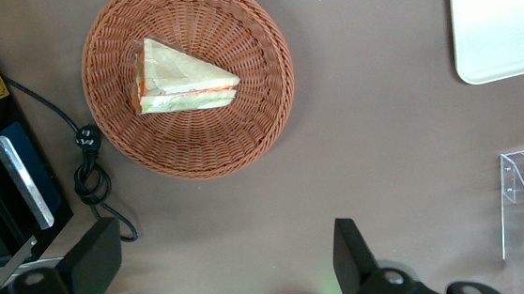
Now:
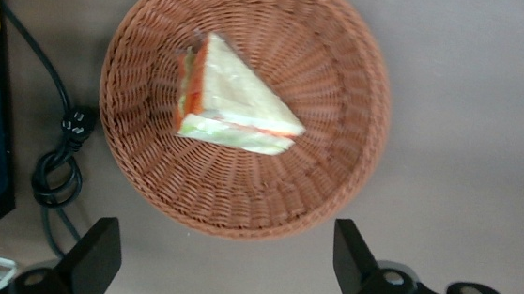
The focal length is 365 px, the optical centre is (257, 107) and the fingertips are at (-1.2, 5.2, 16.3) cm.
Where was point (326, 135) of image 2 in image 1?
[260, 77]
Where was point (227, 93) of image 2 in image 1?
[164, 74]
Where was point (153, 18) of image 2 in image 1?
[102, 44]
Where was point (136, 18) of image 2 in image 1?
[90, 49]
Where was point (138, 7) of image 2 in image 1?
[88, 42]
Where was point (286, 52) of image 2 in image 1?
[203, 29]
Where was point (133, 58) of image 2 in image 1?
[102, 77]
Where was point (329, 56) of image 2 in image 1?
[234, 20]
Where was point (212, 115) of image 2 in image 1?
[157, 92]
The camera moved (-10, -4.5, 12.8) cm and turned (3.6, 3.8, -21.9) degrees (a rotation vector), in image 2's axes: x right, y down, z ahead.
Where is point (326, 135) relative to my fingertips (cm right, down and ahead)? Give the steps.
Same point in image 1: (260, 77)
Lens distortion: small
Corrected for the turn = (260, 77) rotated by (-3.6, -3.8, 21.9) degrees = (243, 98)
Disparity in x = 243 - 326 = -83 px
Pixels from centre = 243 - 257 = -14 px
Depth = (focal length * move right - pixels from centre * move ahead) / disparity = (365 * (-10) - (-14) * 12.8) / (-83) = (-3650 - (-179.2)) / (-83) = -3470.8 / (-83) = 41.8 cm
Right of the camera = (x - centre x) * depth / focal length = (326 - 257) * 41.8 / 365 = 7.9 cm
Down from the camera = (y - centre y) * depth / focal length = (135 - 107) * 41.8 / 365 = 3.2 cm
From the fingertips = (right, down, depth) - fingertips = (7.9, 3.2, 41.8) - (-1.2, 5.2, 16.3) = (9.1, -2.0, 25.5) cm
Between the fingers? no
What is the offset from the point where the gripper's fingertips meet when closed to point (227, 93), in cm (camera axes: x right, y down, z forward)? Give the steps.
Same point in image 1: (164, 74)
Lens distortion: small
Corrected for the turn = (164, 74) rotated by (-3.6, -3.8, 21.9) degrees = (154, 59)
Disparity in x = 154 - 227 = -73 px
Pixels from centre = 154 - 257 = -103 px
Depth = (focal length * move right - pixels from centre * move ahead) / disparity = (365 * (-10) - (-103) * 12.8) / (-73) = (-3650 - (-1318.4)) / (-73) = -2331.6 / (-73) = 31.9 cm
Right of the camera = (x - centre x) * depth / focal length = (227 - 257) * 31.9 / 365 = -2.6 cm
Down from the camera = (y - centre y) * depth / focal length = (93 - 107) * 31.9 / 365 = -1.2 cm
From the fingertips = (right, down, depth) - fingertips = (-2.6, -1.2, 31.9) - (-1.2, 5.2, 16.3) = (-1.4, -6.4, 15.6) cm
Between the fingers? no
